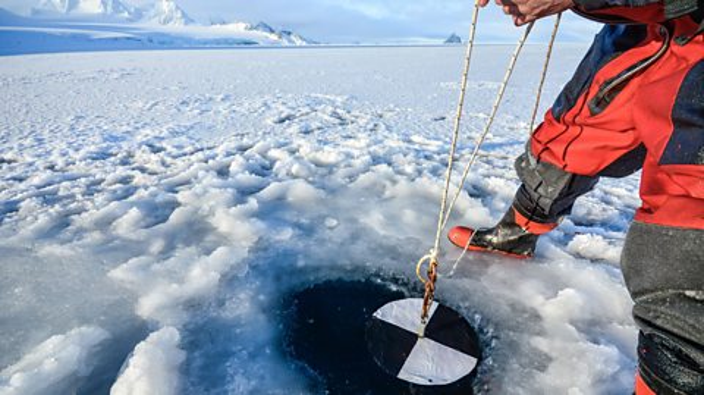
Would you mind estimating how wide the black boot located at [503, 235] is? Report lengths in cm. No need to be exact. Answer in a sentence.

The physical width of the black boot located at [503, 235] comes out to 11 centimetres.

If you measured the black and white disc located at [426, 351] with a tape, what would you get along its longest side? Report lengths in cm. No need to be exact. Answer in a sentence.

The length of the black and white disc located at [426, 351] is about 28 centimetres.

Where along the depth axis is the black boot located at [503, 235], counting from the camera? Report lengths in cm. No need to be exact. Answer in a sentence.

Along the camera's viewing axis, the black boot located at [503, 235] is 152 centimetres out.

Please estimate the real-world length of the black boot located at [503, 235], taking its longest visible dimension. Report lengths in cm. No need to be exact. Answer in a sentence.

The physical length of the black boot located at [503, 235] comes to roughly 32 centimetres.

